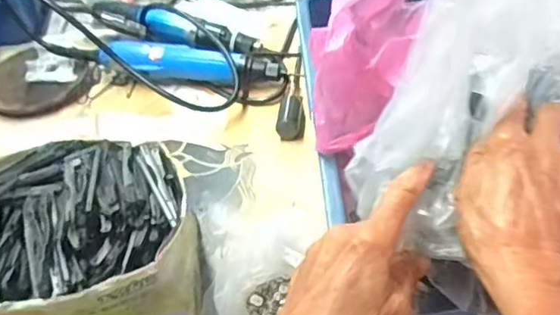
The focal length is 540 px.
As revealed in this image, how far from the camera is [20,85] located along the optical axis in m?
0.671

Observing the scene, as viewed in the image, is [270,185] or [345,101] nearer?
[345,101]

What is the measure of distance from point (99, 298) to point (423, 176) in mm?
219

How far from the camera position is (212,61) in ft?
2.222

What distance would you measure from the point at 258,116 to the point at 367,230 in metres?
0.362

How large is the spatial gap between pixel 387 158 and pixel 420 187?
0.114ft

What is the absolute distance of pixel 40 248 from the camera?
379mm

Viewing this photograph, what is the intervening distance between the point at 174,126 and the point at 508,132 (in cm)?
40.9

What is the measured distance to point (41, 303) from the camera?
14.11 inches

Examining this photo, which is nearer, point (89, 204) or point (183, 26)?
point (89, 204)

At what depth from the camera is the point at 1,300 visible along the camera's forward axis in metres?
0.364

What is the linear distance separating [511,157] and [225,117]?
38.9cm

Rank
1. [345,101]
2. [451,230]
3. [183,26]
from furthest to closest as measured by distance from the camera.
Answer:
[183,26], [345,101], [451,230]

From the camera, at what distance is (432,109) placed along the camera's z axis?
0.303m

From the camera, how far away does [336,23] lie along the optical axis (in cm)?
43.3

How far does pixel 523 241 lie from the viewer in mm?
244

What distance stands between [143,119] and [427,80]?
40.1cm

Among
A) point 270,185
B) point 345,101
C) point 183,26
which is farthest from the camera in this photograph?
point 183,26

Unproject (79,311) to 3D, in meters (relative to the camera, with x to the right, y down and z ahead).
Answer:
(-0.127, 0.101, 0.365)

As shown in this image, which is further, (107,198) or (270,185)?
(270,185)

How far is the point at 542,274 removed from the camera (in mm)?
236

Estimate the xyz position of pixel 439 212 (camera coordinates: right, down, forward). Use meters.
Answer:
(0.090, 0.031, 0.294)

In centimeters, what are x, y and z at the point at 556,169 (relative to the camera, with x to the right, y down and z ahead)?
(14.3, 0.6, 26.4)
